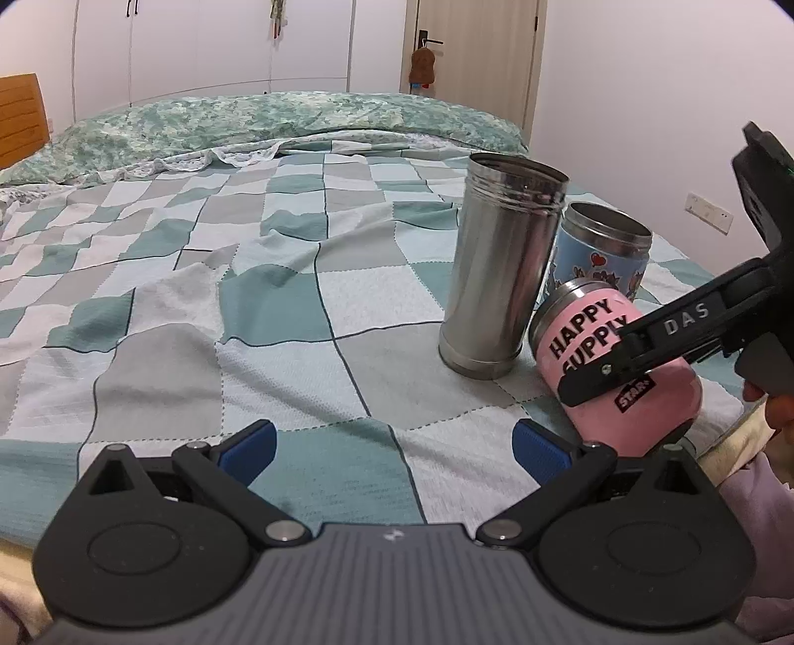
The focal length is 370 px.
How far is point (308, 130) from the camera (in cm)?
84.6
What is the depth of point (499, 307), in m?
0.232
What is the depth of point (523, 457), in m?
0.128
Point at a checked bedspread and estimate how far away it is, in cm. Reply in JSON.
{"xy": [247, 297], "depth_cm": 30.3}
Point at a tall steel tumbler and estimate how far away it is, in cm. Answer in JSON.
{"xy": [501, 273], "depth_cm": 21.6}
